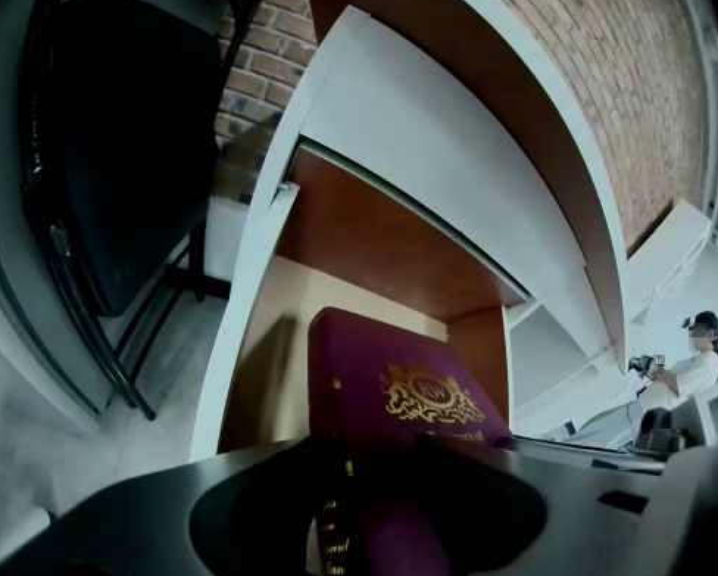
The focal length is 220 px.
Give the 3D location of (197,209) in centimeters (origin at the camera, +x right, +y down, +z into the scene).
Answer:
(-38.1, -19.6, 46.8)

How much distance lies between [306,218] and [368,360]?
0.365 ft

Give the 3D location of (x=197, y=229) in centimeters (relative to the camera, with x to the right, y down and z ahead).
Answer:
(-39.9, -15.7, 49.4)

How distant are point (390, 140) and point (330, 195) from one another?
0.05 m

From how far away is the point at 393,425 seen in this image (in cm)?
9.7

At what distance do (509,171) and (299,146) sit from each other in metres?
0.12

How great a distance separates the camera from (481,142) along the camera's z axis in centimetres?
10.6

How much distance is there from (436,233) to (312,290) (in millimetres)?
125

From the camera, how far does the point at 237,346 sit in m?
0.09

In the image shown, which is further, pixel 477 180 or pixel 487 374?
pixel 487 374

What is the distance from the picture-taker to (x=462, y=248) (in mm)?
162

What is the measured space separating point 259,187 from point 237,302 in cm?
6.6

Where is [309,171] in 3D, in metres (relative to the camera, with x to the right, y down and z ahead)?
(-0.029, -0.070, 0.127)

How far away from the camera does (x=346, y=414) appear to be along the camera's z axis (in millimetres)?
93

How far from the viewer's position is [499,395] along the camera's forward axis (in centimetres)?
19.9

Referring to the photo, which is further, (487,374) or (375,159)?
(487,374)

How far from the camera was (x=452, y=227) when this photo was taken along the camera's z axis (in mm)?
156

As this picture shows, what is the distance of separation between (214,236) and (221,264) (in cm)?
10.0

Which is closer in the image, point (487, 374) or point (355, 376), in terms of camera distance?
point (355, 376)

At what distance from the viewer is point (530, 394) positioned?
0.54 meters

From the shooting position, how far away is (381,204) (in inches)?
5.57
